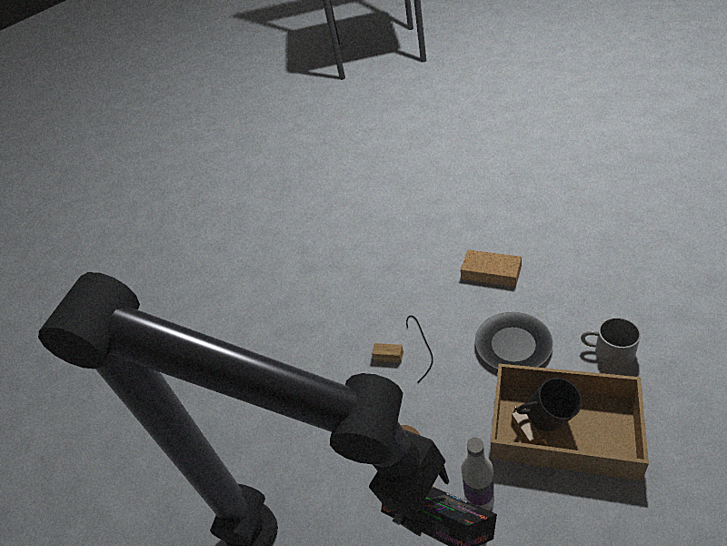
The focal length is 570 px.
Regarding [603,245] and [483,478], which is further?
[603,245]

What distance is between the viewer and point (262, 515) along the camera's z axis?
1209 millimetres

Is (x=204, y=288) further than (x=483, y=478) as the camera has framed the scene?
Yes

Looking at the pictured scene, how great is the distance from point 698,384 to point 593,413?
246 millimetres

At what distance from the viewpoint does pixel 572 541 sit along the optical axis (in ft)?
3.61

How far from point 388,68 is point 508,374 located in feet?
5.78

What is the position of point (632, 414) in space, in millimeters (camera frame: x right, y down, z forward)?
(592, 311, 1255)

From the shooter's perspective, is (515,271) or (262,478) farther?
(515,271)

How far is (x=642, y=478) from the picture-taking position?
3.768 feet

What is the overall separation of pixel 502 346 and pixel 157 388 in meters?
0.90

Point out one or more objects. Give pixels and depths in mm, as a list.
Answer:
- bottle [478,475]: 1063 mm
- block [387,352]: 1455 mm
- box [491,267]: 1587 mm
- plate [513,340]: 1446 mm

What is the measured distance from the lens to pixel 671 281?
58.82 inches

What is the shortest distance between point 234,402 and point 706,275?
4.160 ft

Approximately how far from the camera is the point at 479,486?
1079 mm

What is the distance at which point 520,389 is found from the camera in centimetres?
134.8

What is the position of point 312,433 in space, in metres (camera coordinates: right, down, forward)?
(-0.123, 0.384, 1.366)

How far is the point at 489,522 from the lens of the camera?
2.886 ft

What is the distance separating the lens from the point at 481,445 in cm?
102.5
